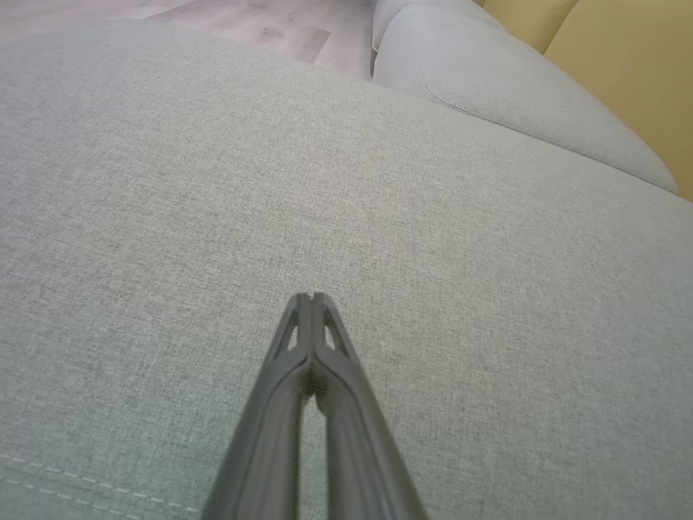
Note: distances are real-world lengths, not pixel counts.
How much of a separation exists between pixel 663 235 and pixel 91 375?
1.440 ft

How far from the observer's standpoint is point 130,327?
0.137 metres

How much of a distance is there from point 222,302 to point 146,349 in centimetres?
3.7

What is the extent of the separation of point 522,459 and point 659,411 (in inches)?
3.89

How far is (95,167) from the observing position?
0.592ft

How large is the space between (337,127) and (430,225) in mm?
117

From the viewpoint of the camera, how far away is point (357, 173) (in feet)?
0.808

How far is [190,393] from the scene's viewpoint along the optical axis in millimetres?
132

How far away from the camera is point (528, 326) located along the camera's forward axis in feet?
0.660

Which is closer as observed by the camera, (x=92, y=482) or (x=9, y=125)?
(x=92, y=482)

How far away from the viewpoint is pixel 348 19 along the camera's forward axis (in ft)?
8.295

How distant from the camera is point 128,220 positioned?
0.542ft

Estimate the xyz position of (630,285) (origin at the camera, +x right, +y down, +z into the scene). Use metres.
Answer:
(0.194, 0.018, 0.255)

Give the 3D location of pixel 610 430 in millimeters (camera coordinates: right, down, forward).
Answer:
(130, 85, 178)

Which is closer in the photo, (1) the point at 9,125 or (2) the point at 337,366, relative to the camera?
(2) the point at 337,366

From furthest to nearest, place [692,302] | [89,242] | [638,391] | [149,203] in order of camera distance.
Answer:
1. [692,302]
2. [638,391]
3. [149,203]
4. [89,242]

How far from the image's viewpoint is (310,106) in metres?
0.300

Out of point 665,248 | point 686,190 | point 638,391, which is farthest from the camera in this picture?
point 686,190

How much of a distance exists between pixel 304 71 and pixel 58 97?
23.2cm

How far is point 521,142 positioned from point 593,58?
1.089 m

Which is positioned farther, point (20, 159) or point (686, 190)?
point (686, 190)

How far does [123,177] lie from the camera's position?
18.2 cm

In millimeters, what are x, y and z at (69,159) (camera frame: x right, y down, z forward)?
(-153, -57, 180)
